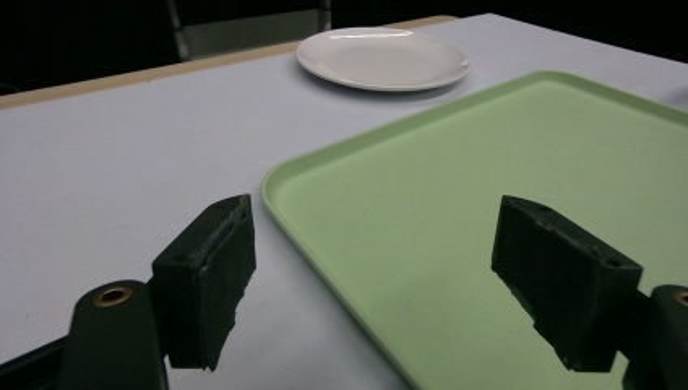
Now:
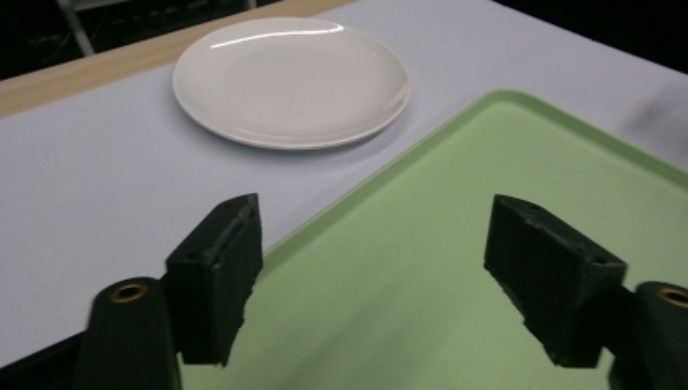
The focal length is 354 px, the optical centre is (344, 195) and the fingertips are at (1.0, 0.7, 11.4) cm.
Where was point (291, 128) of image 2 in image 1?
[379, 83]
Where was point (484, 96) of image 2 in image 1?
[532, 72]
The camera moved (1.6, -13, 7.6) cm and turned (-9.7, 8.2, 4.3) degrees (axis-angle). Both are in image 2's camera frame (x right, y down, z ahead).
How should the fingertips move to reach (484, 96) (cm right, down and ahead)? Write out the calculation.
Match in image 1: (532, 72)
Lens distortion: small
Without the rotation = (532, 72) rotated by (9.7, -8.2, -4.3) degrees = (471, -2)
Parallax in y = -2 - 96 = -98 px
Pixels from centre = -2 - 195 = -197 px
Depth = (focal length * move down - pixels from centre * move ahead) / parallax = (354 * (-13) - (-197) * 7.6) / (-98) = (-4602 - (-1497.2)) / (-98) = -3104.8 / (-98) = 31.7 cm
Right of the camera = (x - centre x) * depth / focal length = (484 - 344) * 31.7 / 354 = 12.5 cm
Down from the camera = (y - centre y) * depth / focal length = (96 - 195) * 31.7 / 354 = -8.9 cm
Offset = (right, down, depth) - fingertips = (12.5, -8.9, 31.7) - (1.0, 0.7, 11.4) = (11.5, -9.6, 20.3) cm
Would closing now pinch that exact spot? no
